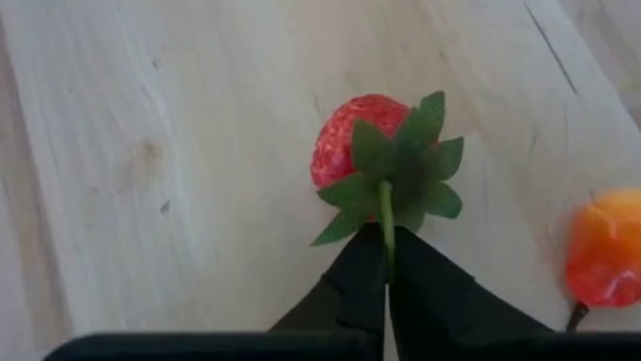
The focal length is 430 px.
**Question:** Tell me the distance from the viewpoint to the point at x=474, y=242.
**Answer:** 12.3 cm

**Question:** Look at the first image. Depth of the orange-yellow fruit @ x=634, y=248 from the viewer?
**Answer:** 9.7 cm

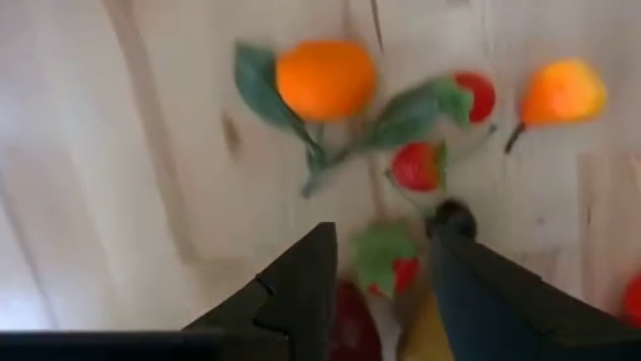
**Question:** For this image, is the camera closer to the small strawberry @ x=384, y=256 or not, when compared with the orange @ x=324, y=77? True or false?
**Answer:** False

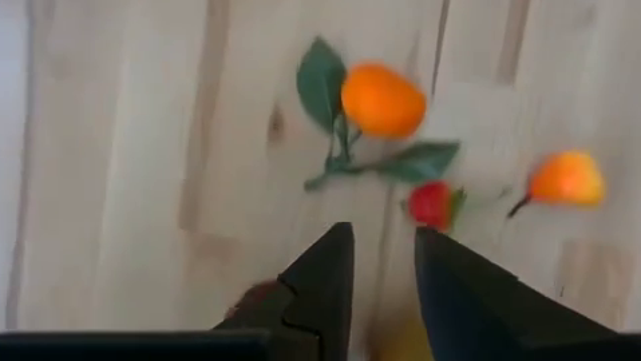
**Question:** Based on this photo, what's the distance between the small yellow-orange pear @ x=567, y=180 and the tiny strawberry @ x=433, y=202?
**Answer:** 6.8 cm

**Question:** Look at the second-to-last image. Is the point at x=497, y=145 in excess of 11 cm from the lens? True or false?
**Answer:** True

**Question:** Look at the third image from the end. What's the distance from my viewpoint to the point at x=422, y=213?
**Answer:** 11.4 cm

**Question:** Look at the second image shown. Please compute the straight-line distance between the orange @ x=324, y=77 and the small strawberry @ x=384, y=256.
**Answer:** 9.1 cm

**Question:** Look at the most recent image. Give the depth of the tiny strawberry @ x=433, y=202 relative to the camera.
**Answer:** 23.0 cm

